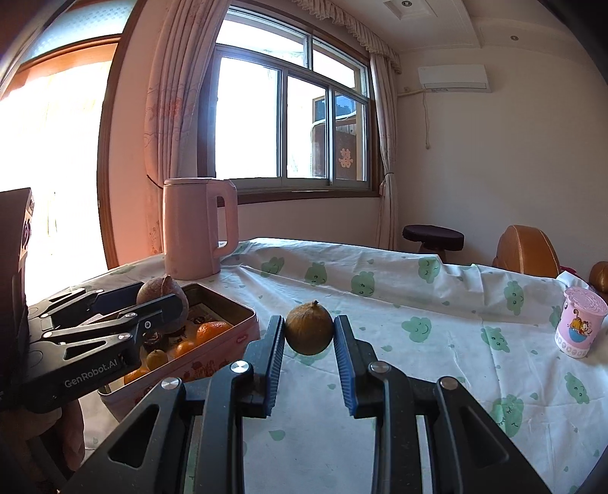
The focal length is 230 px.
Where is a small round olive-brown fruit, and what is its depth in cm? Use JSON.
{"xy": [309, 325], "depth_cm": 11.1}
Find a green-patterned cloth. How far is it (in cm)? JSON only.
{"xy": [478, 325], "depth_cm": 28.0}
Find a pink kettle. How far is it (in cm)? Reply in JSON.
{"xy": [193, 251], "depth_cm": 45.3}
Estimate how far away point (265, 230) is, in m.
1.470
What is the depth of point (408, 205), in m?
2.371
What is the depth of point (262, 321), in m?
0.321
